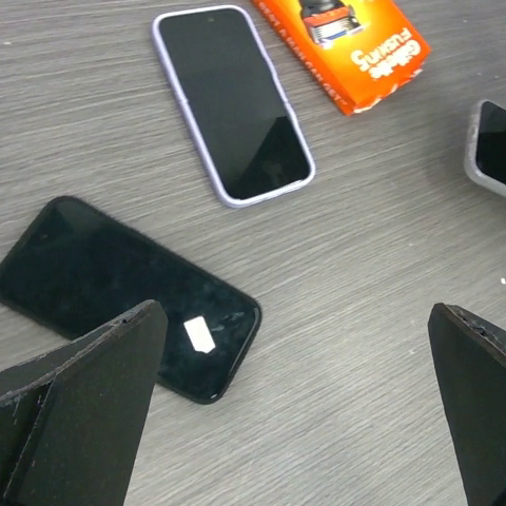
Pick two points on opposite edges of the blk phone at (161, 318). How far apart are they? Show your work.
Actual size ≈ 15.1 cm
Edge pixels: (19, 239), (239, 362)
Size in pixels = sqrt((239 - 19)^2 + (362 - 239)^2) = 252 px
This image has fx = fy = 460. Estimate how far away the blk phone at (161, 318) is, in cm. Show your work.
Distance from the camera = focal length * actual size / size in pixels = 460 * 15.1 / 252 = 27.6 cm
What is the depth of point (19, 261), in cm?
26.3
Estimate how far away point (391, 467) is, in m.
0.327
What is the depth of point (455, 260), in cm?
38.5
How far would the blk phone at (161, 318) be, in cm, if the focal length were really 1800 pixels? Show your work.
Distance from the camera = focal length * actual size / size in pixels = 1800 * 15.1 / 252 = 107.9 cm
